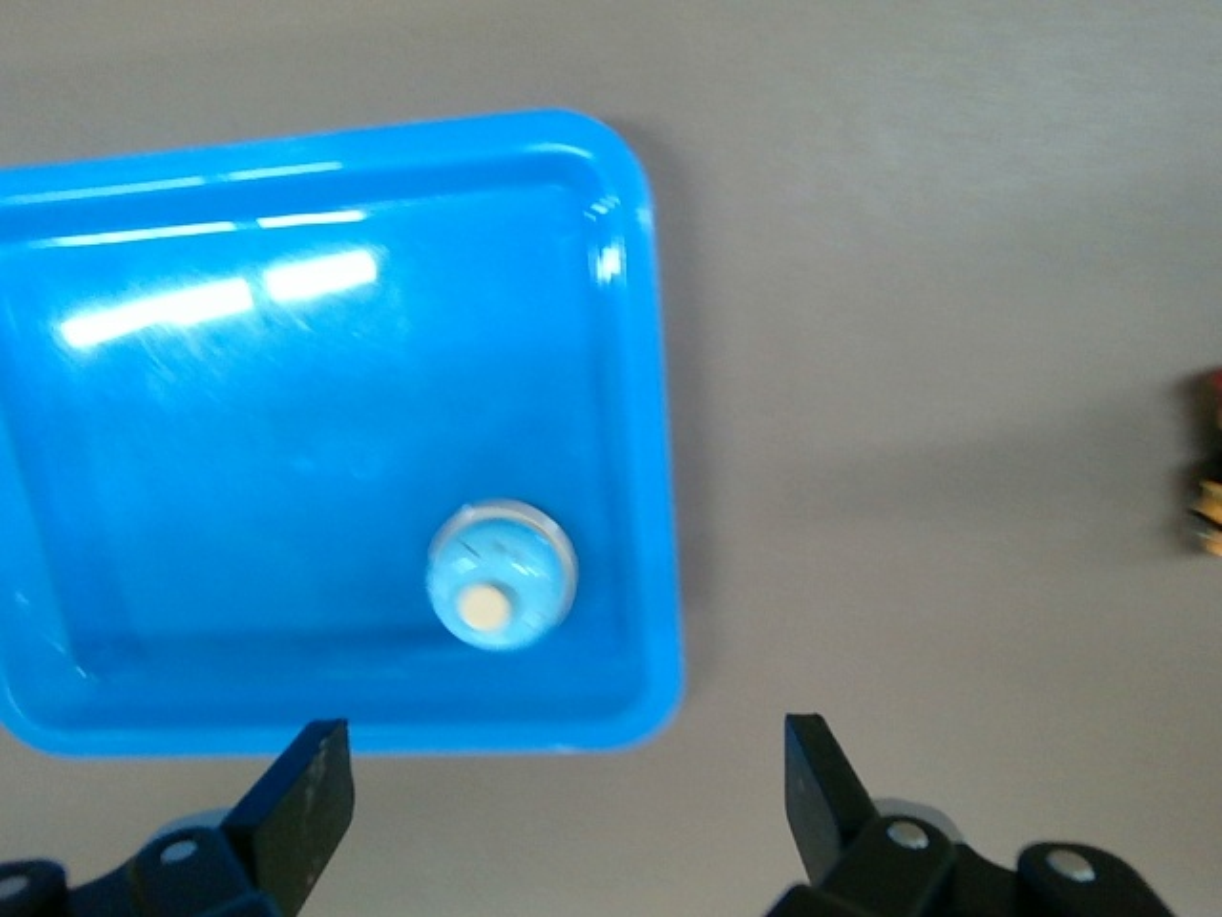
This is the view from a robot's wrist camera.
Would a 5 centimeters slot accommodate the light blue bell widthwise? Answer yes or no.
no
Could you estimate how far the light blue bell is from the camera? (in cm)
29.8
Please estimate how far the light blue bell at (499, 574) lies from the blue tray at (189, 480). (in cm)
15.9
